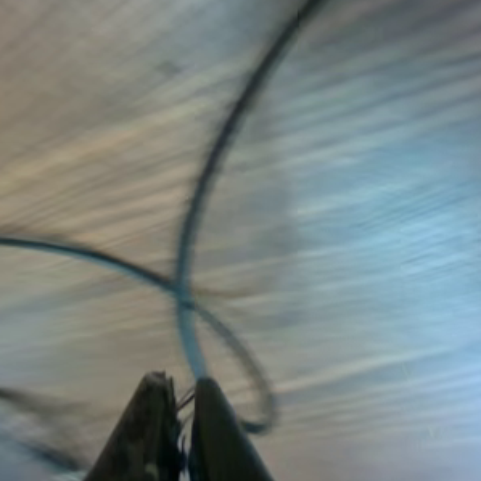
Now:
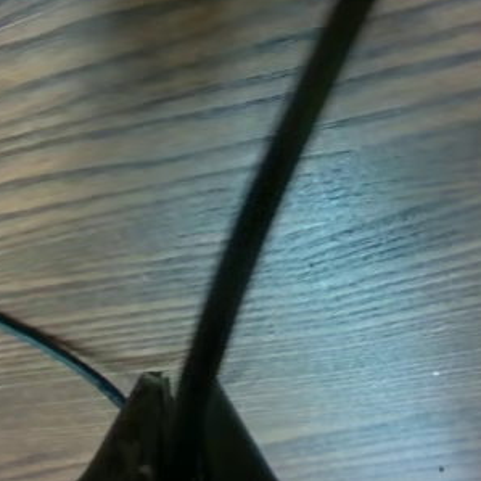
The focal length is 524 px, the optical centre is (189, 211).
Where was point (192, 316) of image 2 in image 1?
[286, 272]
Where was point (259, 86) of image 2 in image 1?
[315, 116]
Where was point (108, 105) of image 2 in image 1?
[224, 134]
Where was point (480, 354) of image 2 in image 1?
out of view
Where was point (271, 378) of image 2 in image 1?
[348, 319]
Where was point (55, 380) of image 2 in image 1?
[194, 326]
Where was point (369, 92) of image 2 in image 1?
[385, 114]
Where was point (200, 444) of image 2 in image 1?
on the gripper
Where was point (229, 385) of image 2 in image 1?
[318, 326]
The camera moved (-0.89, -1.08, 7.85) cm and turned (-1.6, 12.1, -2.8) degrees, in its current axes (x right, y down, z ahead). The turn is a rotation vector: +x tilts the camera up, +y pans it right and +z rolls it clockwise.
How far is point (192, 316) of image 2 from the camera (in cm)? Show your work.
Match in image 1: (286, 272)
Lens distortion: small
Without the rotation = (286, 272) rotated by (1.6, -12.1, 2.8) degrees = (171, 258)
Parallax in y = 258 - 316 = -58 px
Pixels from centre = 258 - 211 = 47 px
Depth = (focal length * move down - pixels from centre * move ahead) / parallax = (524 * (-1.08) - 47 * 7.85) / (-58) = (-565.92 - 368.95) / (-58) = -934.87 / (-58) = 16.1 cm
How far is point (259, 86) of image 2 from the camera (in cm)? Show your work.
Match in image 1: (315, 116)
Lens distortion: small
Without the rotation = (315, 116) rotated by (1.6, -12.1, 2.8) degrees = (207, 107)
Parallax in x = 207 - 259 = -52 px
Pixels from centre = 207 - 189 = 18 px
Depth = (focal length * move right - pixels from centre * move ahead) / parallax = (524 * (-0.89) - 18 * 7.85) / (-52) = (-466.36 - 141.3) / (-52) = -607.66 / (-52) = 11.7 cm
